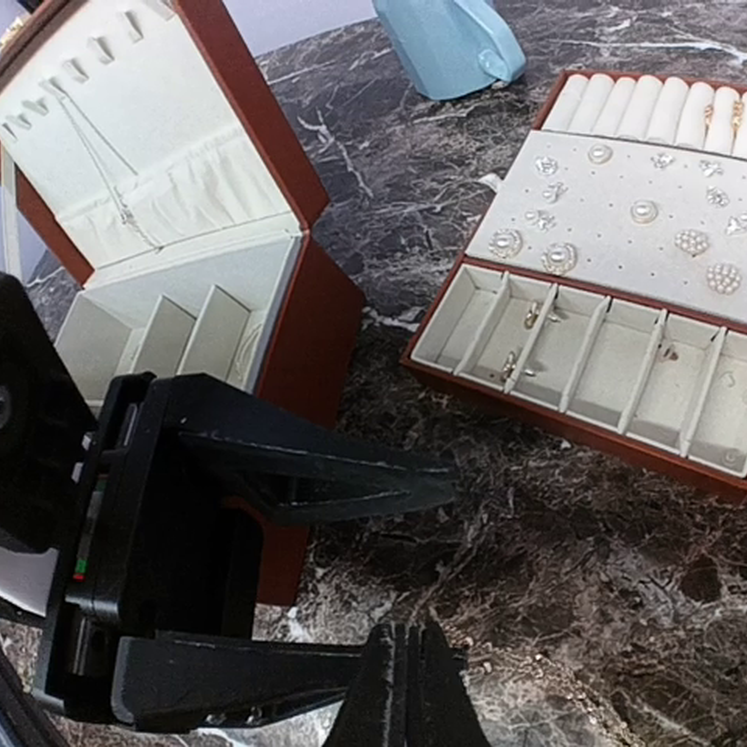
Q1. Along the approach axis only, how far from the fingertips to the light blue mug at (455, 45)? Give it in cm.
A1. 31.4 centimetres

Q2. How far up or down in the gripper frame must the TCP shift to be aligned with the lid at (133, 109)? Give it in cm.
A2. Up: 11.4 centimetres

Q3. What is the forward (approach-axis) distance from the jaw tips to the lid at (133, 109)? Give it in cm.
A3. 21.5 centimetres

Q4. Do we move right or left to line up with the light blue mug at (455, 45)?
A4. Right

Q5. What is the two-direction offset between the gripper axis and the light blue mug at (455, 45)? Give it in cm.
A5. Right: 3.2 centimetres / up: 15.2 centimetres

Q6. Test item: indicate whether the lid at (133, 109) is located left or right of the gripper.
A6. Left

